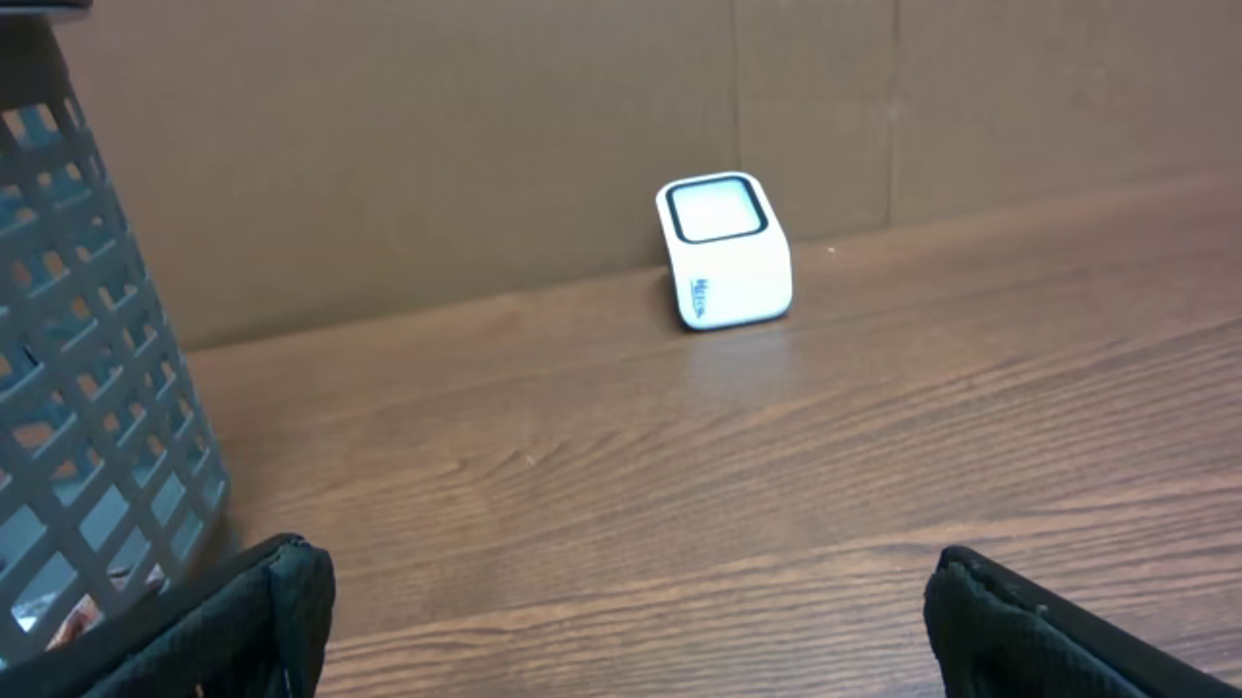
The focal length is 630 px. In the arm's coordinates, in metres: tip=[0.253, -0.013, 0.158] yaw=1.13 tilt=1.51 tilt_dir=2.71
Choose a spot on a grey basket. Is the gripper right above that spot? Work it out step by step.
Grey basket: pixel (113, 481)
Spot straight below the gripper: below the picture
Offset right in the picture ~ -0.220 m
Offset up in the picture ~ 0.128 m
Picture right, in the arm's axes = (cos(yaw), sin(yaw)) = (cos(1.13), sin(1.13)) = (0.427, 0.904)
Picture up, in the arm's axes = (-sin(yaw), cos(yaw)) = (-0.904, 0.427)
Move = offset right * picture right + offset up * picture up = -0.220 * (0.427, 0.904) + 0.128 * (-0.904, 0.427) = (-0.210, -0.144) m
Target = tip + move = (0.253, -0.013) + (-0.210, -0.144) = (0.043, -0.157) m
Length of the move = sqrt((-0.210)**2 + (-0.144)**2) = 0.255 m
Lined up (within 0.02 m)? 0.255 >= 0.02, so no
